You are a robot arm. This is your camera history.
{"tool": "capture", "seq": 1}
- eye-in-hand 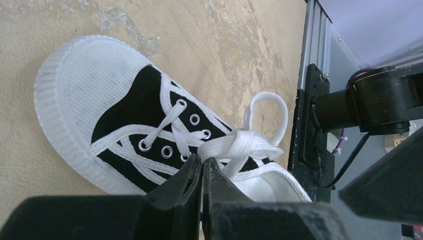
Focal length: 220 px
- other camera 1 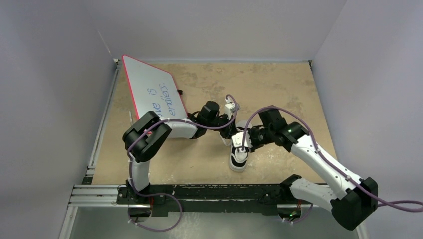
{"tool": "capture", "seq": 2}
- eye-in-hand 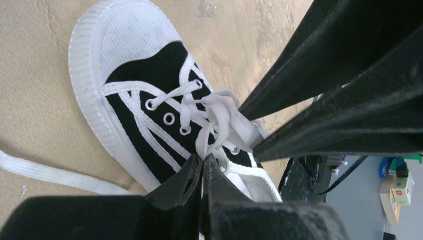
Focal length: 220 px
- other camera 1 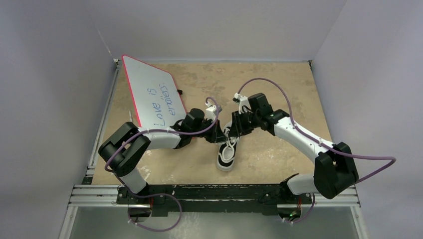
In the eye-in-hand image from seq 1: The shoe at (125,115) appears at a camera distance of 15.3 centimeters.
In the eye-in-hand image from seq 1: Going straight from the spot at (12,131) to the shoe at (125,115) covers 6.9 centimeters.
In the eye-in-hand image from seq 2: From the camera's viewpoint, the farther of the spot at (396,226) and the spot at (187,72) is the spot at (396,226).
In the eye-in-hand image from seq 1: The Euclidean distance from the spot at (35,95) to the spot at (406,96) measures 37.2 centimeters.
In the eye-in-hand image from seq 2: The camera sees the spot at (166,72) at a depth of 15.9 centimeters.
